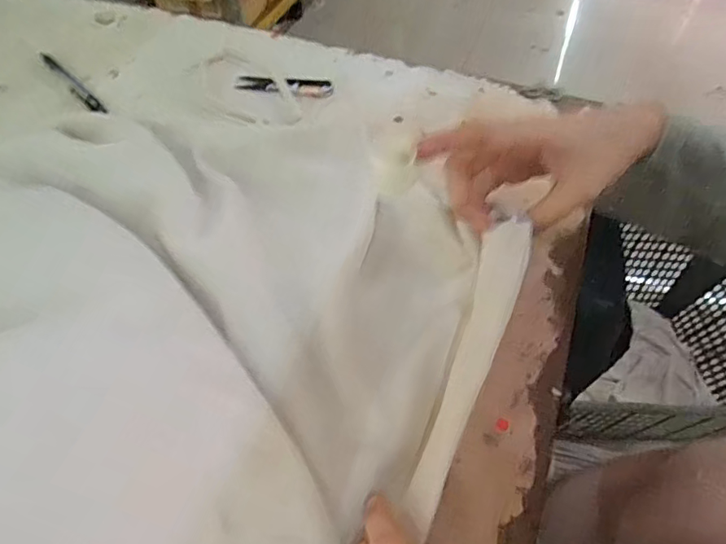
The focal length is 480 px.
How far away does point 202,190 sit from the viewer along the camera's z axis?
399 millimetres

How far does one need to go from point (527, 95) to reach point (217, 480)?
1.478ft

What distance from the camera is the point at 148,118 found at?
45.7 centimetres

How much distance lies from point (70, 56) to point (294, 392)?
480 mm

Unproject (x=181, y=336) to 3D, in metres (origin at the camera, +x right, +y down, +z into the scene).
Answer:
(-0.114, 0.041, 0.301)

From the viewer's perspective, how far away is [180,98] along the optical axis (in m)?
0.494

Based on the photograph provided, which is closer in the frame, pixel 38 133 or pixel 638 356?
pixel 38 133

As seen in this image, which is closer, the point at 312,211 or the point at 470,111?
the point at 312,211

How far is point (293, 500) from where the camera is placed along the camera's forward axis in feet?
0.876

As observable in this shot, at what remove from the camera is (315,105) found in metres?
0.486

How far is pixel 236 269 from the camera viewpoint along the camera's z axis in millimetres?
360

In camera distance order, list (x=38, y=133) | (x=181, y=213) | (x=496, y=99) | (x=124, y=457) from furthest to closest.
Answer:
(x=496, y=99)
(x=38, y=133)
(x=181, y=213)
(x=124, y=457)

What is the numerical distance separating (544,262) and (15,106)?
0.520 m

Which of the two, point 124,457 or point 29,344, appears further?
point 29,344

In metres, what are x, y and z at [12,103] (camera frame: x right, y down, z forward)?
(-0.349, -0.168, 0.479)

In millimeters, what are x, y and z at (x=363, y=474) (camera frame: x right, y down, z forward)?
(0, 121, 287)

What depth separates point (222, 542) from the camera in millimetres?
256

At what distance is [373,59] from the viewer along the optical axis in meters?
0.532

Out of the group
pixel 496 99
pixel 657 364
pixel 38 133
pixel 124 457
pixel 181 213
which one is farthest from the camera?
pixel 657 364

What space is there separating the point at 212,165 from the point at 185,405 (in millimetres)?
226

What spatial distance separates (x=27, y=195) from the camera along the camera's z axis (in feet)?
1.196

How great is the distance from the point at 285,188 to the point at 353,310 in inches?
4.89
